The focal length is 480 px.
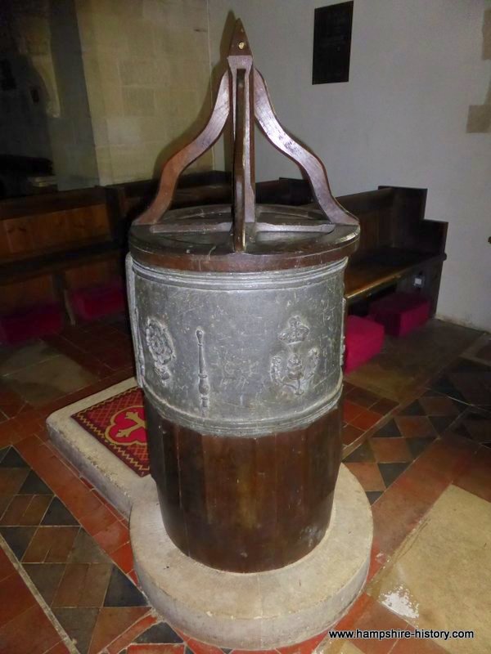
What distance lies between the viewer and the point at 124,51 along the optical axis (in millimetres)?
4859

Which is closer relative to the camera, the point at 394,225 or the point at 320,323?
the point at 320,323

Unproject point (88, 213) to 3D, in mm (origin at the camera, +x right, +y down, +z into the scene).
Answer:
(-1483, -1073, 4512)

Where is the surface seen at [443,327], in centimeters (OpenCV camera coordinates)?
(174, 0, 420)

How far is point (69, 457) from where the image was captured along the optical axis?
8.55 ft

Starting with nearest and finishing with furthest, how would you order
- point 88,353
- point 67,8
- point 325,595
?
point 325,595
point 88,353
point 67,8

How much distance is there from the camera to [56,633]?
1.74 meters

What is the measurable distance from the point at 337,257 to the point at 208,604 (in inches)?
49.5

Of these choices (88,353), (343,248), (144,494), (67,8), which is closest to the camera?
(343,248)

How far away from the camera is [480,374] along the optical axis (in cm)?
342

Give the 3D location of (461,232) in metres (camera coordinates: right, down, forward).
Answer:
(1.82, -0.80, 4.03)

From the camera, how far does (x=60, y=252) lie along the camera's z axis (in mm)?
4355

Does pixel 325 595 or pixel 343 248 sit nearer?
pixel 343 248

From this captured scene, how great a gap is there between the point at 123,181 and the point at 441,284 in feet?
11.4

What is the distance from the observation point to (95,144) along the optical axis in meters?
4.89

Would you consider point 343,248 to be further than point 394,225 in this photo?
No

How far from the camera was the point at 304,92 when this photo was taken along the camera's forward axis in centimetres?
467

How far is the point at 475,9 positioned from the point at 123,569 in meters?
4.21

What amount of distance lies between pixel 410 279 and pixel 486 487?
2421 millimetres

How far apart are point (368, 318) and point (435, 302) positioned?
72cm

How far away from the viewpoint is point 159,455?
1.69 m

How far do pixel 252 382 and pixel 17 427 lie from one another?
2.11m
